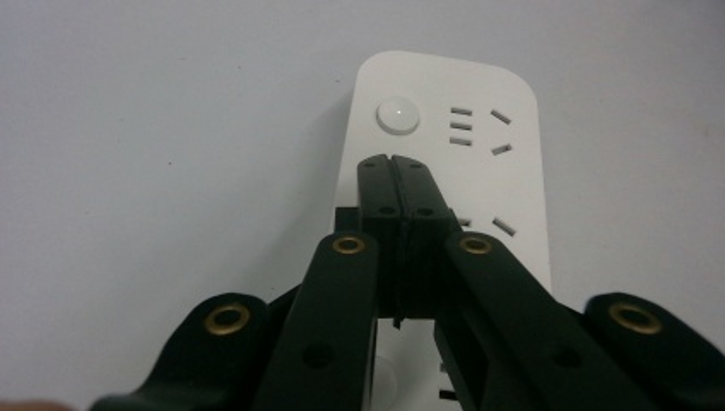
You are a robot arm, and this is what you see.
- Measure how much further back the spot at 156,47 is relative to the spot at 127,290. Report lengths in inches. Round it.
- 2in
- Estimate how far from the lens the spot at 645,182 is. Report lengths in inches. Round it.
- 6in
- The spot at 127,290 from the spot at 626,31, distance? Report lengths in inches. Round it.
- 11in
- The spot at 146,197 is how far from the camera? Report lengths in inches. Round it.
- 6in
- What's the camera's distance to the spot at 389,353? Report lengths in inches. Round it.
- 4in
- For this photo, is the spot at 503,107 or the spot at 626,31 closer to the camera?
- The spot at 503,107
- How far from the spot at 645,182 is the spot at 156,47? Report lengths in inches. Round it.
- 9in
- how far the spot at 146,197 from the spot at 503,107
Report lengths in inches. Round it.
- 5in
